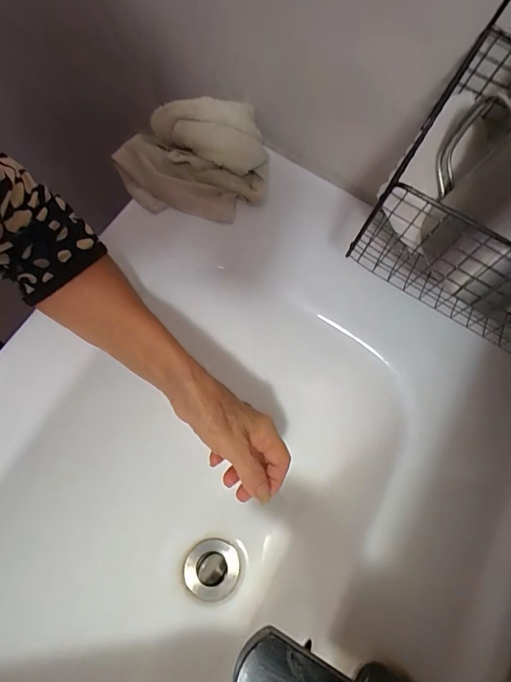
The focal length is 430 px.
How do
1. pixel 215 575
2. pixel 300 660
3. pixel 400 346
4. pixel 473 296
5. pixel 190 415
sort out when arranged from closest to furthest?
pixel 300 660 < pixel 473 296 < pixel 190 415 < pixel 400 346 < pixel 215 575

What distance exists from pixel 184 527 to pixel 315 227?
0.357 metres

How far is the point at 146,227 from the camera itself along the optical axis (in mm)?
426

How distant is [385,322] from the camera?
16.36 inches

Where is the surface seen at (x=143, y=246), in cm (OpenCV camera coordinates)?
(-11.0, -9.3, 42.2)

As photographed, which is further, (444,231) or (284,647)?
(444,231)

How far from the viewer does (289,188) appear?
0.448 meters

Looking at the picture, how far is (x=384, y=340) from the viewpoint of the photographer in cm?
41.9

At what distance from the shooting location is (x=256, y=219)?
440 mm

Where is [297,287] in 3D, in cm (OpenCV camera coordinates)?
(4.2, -5.4, 43.3)

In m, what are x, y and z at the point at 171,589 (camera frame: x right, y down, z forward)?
(-0.090, 0.264, 0.462)

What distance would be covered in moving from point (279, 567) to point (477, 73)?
487 millimetres

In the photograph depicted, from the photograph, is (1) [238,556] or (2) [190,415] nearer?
(2) [190,415]

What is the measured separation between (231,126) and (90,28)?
23.2 centimetres

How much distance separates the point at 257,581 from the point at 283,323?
11.02 inches

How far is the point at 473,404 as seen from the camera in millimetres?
399

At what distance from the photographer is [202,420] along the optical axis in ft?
1.114

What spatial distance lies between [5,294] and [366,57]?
66.5cm

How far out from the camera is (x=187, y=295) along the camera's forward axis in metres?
0.438

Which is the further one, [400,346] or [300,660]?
[400,346]

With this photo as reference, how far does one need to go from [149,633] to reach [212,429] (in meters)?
0.257

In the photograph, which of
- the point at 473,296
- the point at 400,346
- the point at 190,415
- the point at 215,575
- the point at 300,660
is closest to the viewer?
the point at 300,660

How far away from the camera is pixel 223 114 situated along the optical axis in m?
0.408
